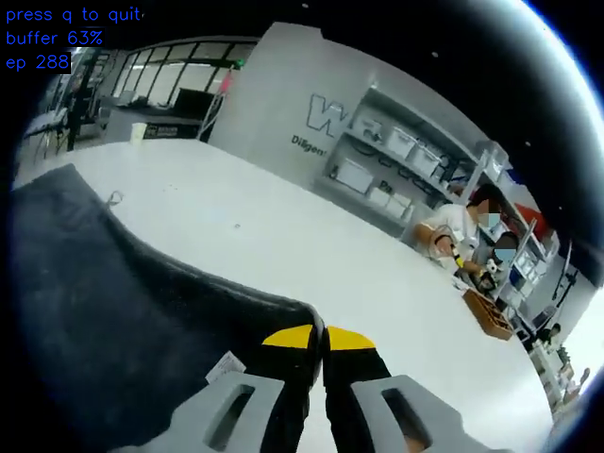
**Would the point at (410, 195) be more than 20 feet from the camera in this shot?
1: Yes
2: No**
2: No

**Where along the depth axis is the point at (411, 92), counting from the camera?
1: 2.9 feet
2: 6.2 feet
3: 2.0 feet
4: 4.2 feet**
2: 6.2 feet

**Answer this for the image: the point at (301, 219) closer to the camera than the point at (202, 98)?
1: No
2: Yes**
2: Yes

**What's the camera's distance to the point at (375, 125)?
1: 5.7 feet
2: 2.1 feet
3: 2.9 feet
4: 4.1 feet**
1: 5.7 feet

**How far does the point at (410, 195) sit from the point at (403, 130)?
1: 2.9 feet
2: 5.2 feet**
1: 2.9 feet

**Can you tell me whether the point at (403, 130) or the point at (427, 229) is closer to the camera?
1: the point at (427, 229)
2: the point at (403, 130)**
1: the point at (427, 229)

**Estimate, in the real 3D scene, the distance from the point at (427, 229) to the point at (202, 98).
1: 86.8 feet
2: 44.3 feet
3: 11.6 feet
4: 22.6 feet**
3: 11.6 feet

